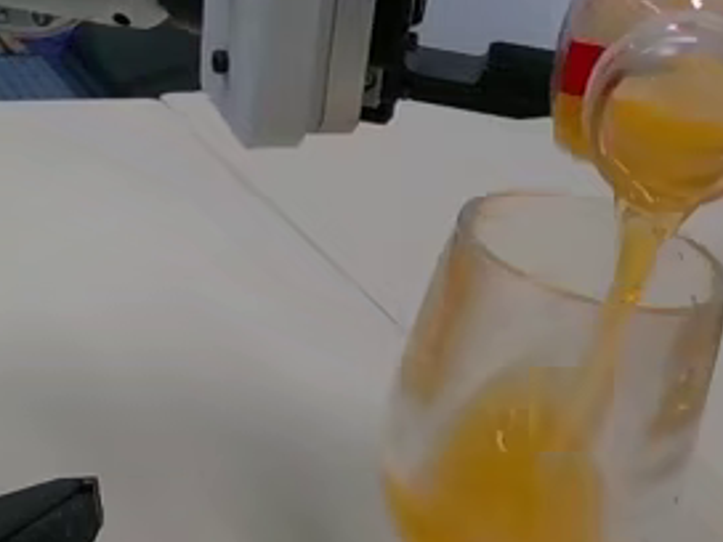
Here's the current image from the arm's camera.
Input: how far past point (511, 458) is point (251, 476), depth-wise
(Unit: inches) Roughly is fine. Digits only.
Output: 7
